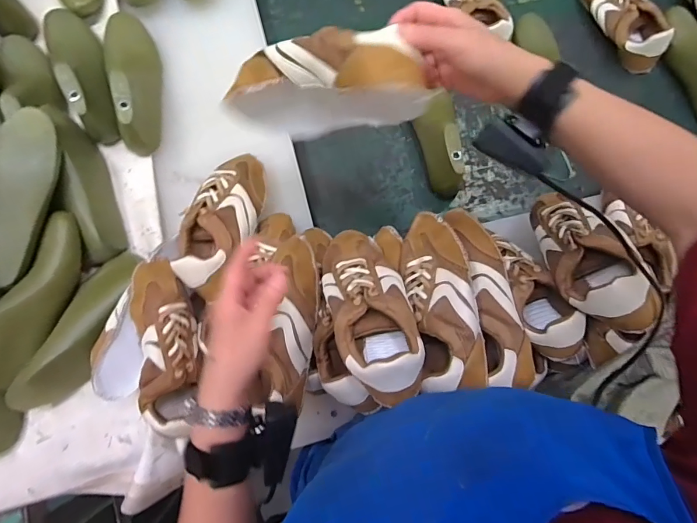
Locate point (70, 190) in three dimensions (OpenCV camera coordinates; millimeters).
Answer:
(-392, -100, 569)

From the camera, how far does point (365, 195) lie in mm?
698

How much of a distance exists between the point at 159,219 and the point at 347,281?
33.5 centimetres

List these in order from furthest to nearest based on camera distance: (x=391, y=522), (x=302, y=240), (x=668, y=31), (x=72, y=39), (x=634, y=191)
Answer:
(x=668, y=31), (x=72, y=39), (x=302, y=240), (x=634, y=191), (x=391, y=522)

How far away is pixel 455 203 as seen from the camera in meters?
0.69

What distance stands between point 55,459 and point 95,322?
190 millimetres

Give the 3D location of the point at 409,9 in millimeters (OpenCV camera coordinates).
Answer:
(56, -232, 372)

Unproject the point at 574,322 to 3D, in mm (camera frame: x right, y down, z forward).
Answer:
(266, 72, 474)

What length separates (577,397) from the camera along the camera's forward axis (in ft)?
1.61

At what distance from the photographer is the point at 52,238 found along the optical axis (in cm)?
55.8

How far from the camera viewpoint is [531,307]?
1.838 feet

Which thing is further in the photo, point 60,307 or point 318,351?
point 60,307

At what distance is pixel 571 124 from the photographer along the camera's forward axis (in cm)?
32.9

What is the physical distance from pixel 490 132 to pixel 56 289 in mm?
580

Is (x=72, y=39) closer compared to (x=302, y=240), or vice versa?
(x=302, y=240)

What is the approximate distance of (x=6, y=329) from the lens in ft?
1.65

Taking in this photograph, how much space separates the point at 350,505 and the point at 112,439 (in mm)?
454

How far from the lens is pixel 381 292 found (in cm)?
45.2

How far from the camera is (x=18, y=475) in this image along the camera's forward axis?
0.54m

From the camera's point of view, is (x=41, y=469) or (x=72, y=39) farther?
(x=72, y=39)

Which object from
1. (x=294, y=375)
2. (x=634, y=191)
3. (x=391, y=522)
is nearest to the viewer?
(x=391, y=522)

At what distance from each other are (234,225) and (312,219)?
6.09 inches

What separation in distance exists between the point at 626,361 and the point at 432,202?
1.186ft
